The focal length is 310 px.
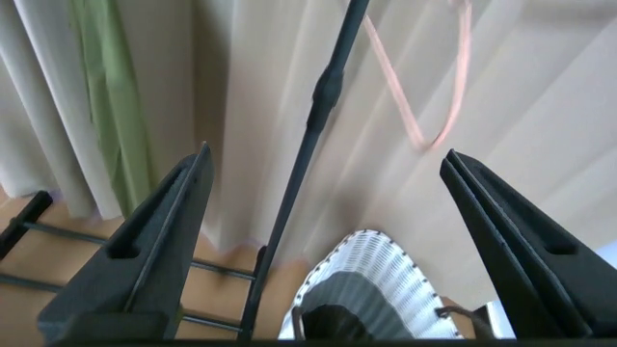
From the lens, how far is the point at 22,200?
875 mm

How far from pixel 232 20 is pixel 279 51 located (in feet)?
0.290

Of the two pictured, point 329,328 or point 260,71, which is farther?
point 329,328

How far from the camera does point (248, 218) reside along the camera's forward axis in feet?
3.062

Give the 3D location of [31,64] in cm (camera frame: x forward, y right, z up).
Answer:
(59.4, -53.4, 21.8)

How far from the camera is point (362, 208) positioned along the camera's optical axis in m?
0.840

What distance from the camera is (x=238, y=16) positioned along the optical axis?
1.643 ft

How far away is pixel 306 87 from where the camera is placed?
573 millimetres

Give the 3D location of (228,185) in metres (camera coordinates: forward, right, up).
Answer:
(0.824, -0.204, -0.026)

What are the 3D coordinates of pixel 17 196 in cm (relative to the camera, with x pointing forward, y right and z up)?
(85.6, -80.6, -5.6)

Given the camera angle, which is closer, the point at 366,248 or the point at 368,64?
the point at 368,64

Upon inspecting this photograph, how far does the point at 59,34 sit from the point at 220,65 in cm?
28.3

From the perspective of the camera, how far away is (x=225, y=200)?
0.865 m

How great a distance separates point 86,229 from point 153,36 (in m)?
0.711

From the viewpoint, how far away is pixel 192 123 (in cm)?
68.6

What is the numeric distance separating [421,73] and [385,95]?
2.98 inches

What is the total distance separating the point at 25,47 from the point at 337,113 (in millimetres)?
603

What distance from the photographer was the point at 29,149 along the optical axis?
0.745 metres

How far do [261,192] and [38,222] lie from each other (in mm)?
684

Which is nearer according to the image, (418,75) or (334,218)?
(418,75)

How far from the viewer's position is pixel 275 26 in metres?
0.503
